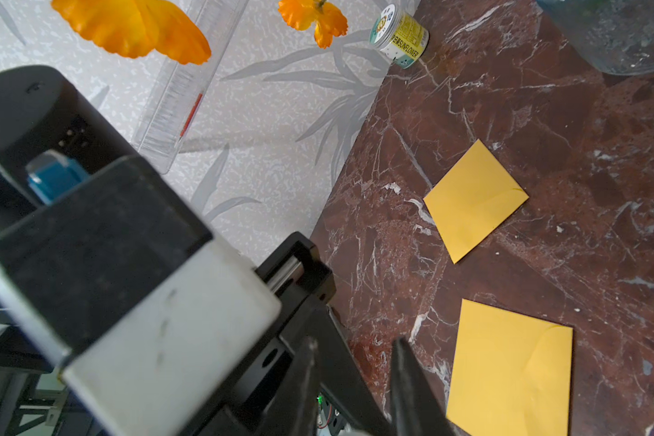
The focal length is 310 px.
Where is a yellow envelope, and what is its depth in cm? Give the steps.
Pixel: (510, 374)
Edges: (452, 369), (569, 385)
Span in pixels = sqrt((569 - 452)^2 + (385 - 369)^2) = 118 px
True span ≈ 10.8 cm
Depth = focal length * true span / span in pixels = 310 * 10.8 / 118 = 28.4 cm
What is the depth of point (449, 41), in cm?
53.8
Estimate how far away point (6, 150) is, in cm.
10.3
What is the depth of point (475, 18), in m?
0.50
